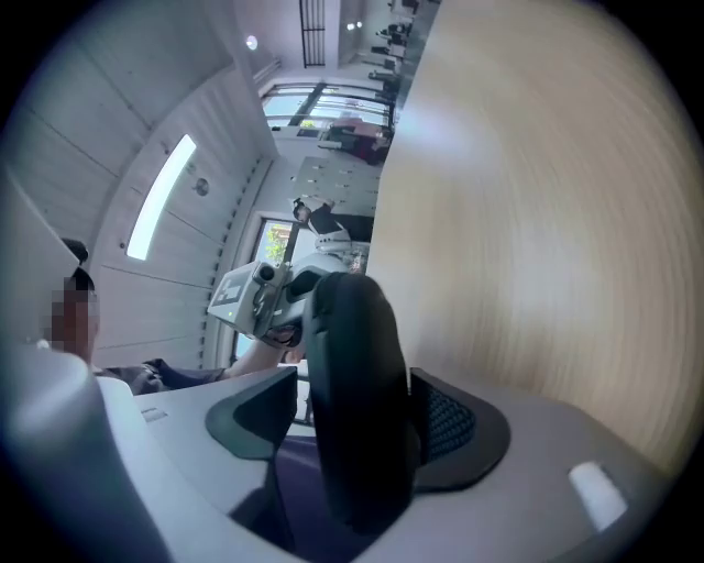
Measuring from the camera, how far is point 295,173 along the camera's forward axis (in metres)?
2.455

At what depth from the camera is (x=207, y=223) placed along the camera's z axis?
1.700m

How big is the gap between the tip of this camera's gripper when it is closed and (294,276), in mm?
118

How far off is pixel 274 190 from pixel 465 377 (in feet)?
10.306

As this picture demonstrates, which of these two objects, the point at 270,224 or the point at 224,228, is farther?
the point at 270,224

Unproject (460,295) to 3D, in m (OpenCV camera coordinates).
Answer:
(0.117, 0.011, 0.161)

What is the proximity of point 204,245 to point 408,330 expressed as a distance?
258.3cm

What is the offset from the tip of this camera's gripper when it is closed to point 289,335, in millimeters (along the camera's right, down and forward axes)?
(-69, 9, 84)

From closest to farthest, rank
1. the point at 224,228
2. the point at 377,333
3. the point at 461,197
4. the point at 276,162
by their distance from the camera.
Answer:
the point at 377,333 < the point at 461,197 < the point at 224,228 < the point at 276,162

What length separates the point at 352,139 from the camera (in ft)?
7.724

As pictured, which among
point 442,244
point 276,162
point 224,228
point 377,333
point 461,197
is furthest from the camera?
point 276,162

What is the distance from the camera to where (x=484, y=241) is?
0.133 m

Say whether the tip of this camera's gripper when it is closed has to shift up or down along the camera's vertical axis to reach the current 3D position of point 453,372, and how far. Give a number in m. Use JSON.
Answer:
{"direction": "down", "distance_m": 0.037}

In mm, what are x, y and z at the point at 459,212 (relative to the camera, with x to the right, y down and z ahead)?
(133, -91, 177)

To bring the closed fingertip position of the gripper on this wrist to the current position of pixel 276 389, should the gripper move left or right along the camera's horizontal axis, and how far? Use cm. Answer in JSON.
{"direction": "left", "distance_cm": 2.7}

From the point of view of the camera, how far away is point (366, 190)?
2160mm

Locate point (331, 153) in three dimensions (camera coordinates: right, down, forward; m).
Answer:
(-0.377, -2.388, 2.527)

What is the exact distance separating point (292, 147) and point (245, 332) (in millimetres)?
3712

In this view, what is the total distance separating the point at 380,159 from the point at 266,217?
213.1 cm

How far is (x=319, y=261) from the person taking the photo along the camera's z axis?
17.1 cm

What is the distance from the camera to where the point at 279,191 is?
7.872ft

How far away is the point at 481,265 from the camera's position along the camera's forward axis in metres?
0.135

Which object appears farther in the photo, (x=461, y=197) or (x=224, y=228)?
(x=224, y=228)

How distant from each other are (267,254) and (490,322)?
2879mm

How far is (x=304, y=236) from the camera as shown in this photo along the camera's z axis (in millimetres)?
2616

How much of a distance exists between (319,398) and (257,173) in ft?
11.381

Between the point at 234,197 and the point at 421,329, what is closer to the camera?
the point at 421,329
